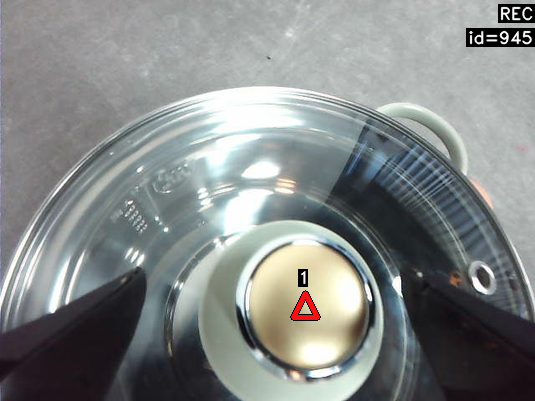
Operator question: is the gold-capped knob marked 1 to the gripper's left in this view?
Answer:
No.
